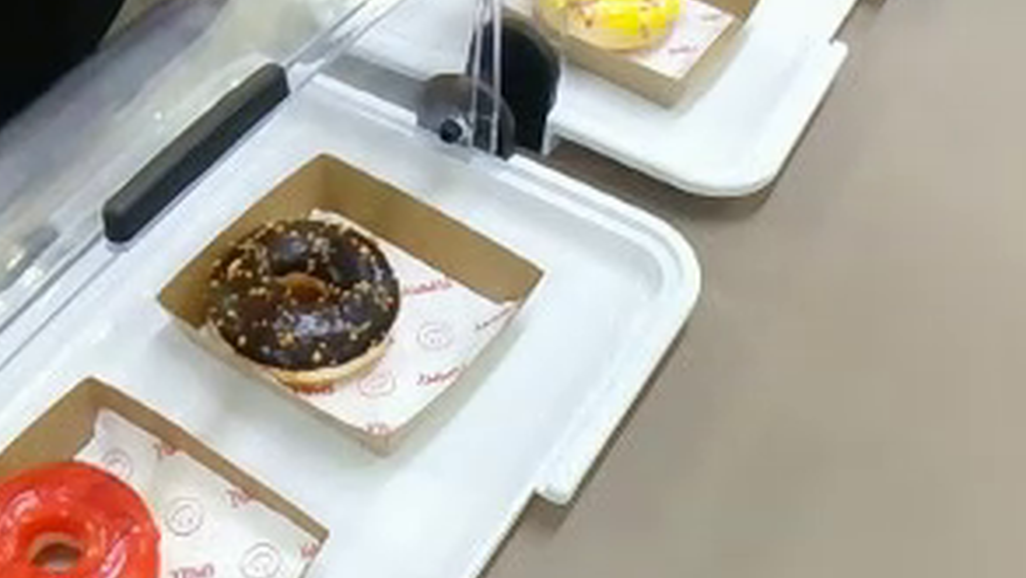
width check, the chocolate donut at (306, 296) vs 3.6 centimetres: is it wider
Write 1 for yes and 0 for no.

1

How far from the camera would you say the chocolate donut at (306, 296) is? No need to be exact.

~60 centimetres.

